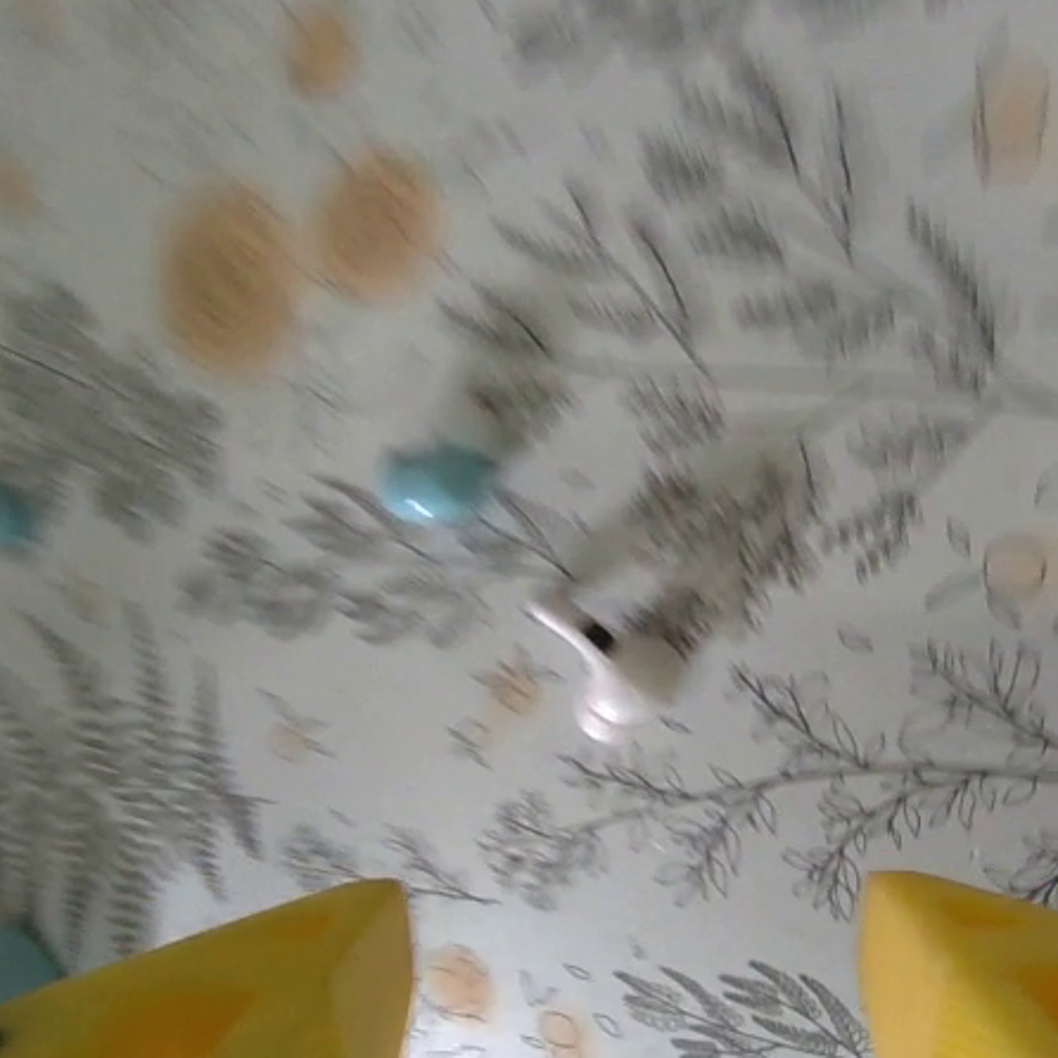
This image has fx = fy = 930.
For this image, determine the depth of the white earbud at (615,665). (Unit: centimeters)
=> 17.5 centimeters.
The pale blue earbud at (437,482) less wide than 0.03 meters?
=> Yes.
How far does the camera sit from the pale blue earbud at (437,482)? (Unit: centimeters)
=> 17.2 centimeters.
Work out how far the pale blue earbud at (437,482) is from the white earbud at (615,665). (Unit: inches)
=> 1.9 inches.
